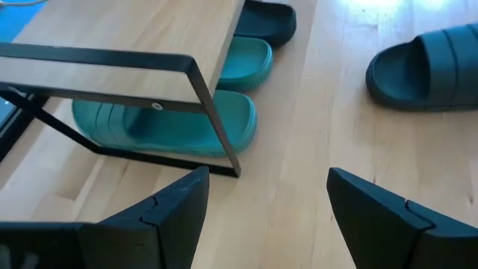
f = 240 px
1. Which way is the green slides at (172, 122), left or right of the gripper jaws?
left
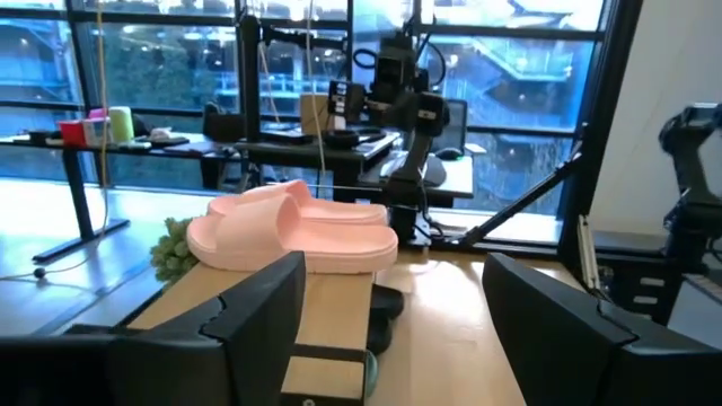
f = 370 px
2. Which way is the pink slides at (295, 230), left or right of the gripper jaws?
left
